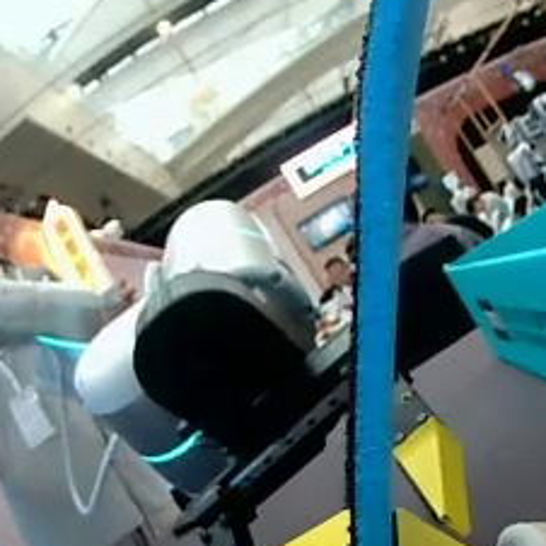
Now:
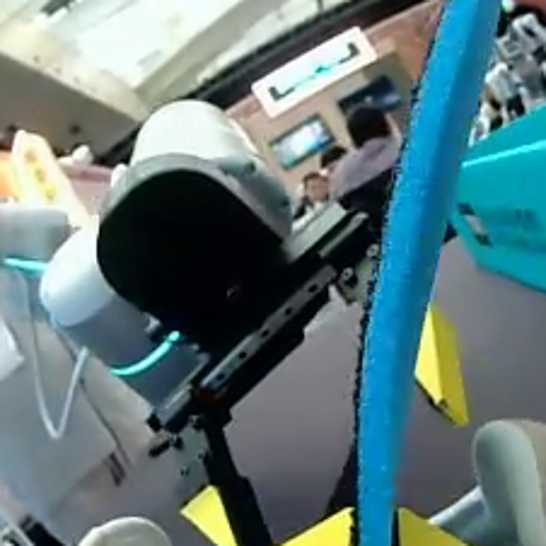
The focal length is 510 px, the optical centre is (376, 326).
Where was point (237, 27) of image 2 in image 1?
[266, 107]
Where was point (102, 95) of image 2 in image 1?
[133, 169]
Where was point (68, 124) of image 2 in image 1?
[99, 196]
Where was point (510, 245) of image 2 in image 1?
[527, 341]
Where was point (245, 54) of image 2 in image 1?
[273, 134]
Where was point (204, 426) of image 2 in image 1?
[231, 524]
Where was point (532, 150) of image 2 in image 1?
[543, 255]
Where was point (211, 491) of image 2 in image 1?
out of view
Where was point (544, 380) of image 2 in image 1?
out of view
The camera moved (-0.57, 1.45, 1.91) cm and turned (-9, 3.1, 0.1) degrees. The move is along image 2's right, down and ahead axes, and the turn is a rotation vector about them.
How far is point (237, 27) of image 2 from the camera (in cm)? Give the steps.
In image 1: (266, 107)
Lens distortion: too large to triangulate
Depth by eye ~ 609.3 cm
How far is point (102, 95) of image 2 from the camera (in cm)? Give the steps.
In image 1: (133, 169)
Lens distortion: too large to triangulate
Depth by eye ~ 572.6 cm
